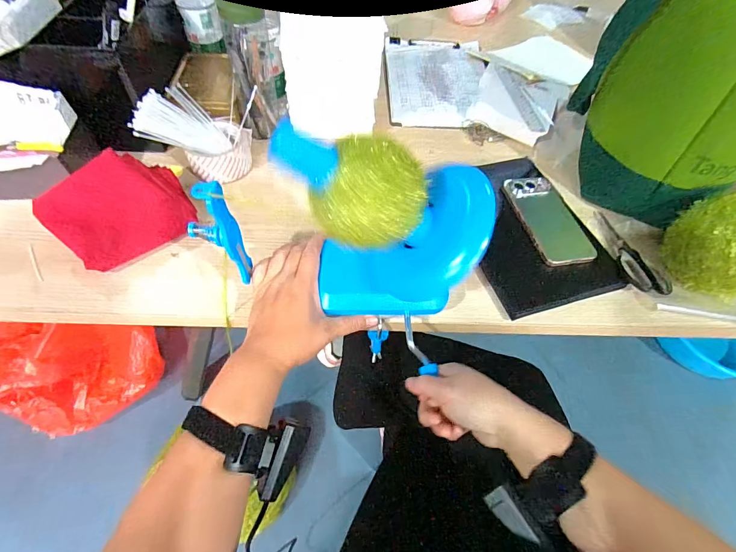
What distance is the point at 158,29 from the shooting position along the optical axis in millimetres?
611

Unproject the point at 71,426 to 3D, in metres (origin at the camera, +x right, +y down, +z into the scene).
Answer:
(-0.762, 0.387, 0.938)

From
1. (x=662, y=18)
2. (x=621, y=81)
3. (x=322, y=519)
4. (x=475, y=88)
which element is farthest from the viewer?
(x=322, y=519)

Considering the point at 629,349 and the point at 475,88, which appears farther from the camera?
the point at 629,349

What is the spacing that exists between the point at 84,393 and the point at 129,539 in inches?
34.72

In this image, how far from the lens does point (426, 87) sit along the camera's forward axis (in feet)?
2.402

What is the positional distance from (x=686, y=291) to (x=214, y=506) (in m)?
0.592

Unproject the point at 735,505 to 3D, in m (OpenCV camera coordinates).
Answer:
(1.285, 0.803, 1.273)

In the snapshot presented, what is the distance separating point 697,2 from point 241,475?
681mm

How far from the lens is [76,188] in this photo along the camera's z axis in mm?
435

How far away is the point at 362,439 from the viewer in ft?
3.333

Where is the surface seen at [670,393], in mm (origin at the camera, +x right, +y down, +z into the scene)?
(1133, 441, 1363)

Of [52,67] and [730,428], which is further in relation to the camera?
[730,428]

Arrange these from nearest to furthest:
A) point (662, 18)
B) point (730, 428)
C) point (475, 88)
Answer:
point (662, 18)
point (475, 88)
point (730, 428)

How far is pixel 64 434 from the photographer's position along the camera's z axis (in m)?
0.935

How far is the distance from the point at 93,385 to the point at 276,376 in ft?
2.875

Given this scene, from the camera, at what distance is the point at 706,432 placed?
1.315 m

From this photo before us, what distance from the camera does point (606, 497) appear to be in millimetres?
291

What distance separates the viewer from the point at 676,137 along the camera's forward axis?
1.531ft

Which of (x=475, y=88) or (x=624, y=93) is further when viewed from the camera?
(x=475, y=88)

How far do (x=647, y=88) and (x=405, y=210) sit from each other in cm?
42.7

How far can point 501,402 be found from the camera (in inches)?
13.63

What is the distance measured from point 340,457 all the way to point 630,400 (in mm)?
1214
